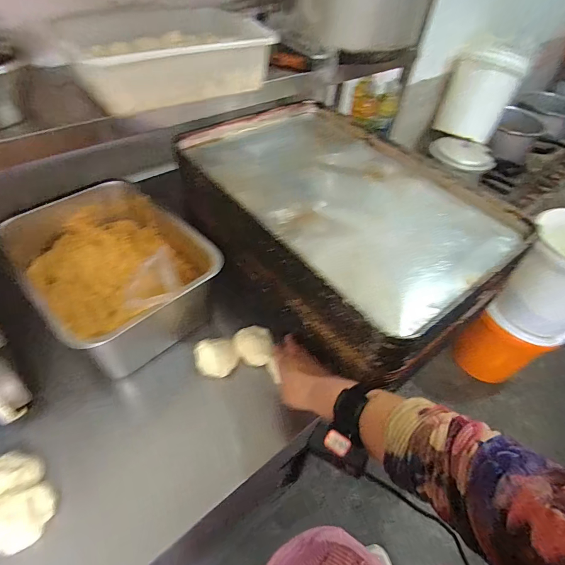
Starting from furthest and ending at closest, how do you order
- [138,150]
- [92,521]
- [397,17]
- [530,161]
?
[530,161] → [138,150] → [397,17] → [92,521]

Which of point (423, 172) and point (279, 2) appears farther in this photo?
point (279, 2)

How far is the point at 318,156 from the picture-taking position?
31.66 inches

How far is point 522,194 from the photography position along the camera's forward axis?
72.55 inches

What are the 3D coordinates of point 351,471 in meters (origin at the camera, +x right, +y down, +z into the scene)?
(0.080, 0.219, 0.416)

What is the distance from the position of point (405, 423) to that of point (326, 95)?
120.8cm

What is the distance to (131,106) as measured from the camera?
1.961 feet

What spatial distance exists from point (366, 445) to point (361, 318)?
15.0 cm

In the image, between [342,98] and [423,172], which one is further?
[342,98]

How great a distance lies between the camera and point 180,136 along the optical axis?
0.76 m

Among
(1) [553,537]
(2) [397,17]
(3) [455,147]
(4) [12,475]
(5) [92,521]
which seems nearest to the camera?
(1) [553,537]

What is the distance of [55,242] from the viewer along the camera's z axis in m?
0.70

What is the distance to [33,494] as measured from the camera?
0.46 meters

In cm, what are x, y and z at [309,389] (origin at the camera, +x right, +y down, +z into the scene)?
(3.8, 14.7, 49.3)

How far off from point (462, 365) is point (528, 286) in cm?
50.3

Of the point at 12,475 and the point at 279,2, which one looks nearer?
the point at 12,475

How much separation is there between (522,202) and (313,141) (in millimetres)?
1578

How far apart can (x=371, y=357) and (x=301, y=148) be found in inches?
20.44

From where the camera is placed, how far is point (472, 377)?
5.368ft

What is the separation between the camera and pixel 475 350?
154.4 centimetres

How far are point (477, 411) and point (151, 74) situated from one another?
1.85 m

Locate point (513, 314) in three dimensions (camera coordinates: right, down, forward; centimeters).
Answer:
(85.4, 11.7, 132.5)

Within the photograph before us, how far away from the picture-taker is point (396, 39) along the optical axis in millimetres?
813
